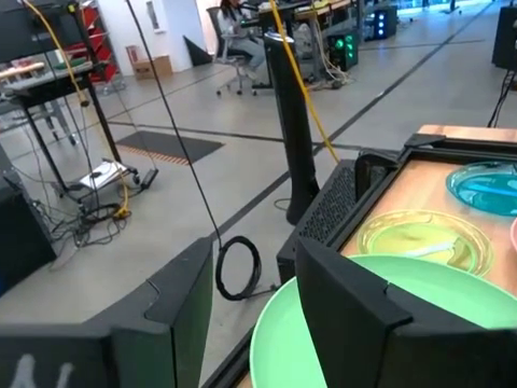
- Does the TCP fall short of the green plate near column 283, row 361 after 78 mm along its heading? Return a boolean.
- true
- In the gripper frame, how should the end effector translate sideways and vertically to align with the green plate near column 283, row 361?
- right by 41 mm and down by 187 mm
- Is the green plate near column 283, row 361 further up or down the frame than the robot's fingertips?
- down
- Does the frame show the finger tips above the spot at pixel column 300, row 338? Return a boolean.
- true
